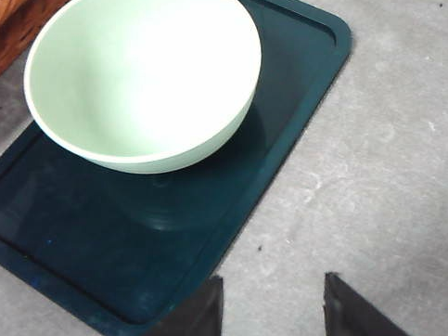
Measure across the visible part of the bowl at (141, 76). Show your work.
True size ≈ 13.3 cm
Opposite edges: (34, 42), (251, 97)
Size in pixels = √((251 - 34)² + (97 - 42)²) = 224 px
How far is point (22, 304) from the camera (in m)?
0.248
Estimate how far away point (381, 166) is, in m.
0.279
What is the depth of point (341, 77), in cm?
30.7
